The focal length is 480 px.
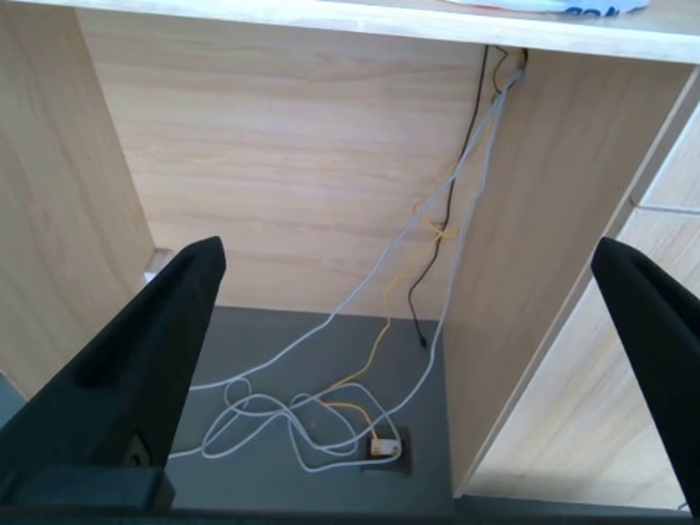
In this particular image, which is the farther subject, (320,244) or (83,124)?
(320,244)

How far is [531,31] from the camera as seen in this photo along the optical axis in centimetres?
29.8

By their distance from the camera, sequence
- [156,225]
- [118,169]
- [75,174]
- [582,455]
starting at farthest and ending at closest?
[156,225], [118,169], [75,174], [582,455]

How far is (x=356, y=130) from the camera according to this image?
828 mm

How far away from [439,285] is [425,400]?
0.256 m

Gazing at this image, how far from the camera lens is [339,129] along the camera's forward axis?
2.719 feet

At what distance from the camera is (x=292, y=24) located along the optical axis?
1.021ft

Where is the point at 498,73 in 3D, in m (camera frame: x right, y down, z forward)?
(0.224, -0.284, 0.722)

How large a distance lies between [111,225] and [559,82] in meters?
0.760

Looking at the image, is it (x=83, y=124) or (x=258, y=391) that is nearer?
(x=83, y=124)

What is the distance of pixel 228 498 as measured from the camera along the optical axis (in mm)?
920

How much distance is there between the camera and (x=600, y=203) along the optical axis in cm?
42.1

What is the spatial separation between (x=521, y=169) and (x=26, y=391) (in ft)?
2.535

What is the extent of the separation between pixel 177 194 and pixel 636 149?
81.7 centimetres

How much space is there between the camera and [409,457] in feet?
3.175

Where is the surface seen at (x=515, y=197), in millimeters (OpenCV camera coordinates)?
(230, -89, 661)

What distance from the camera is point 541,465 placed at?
716 millimetres

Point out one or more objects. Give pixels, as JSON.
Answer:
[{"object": "cables", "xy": [305, 416]}]
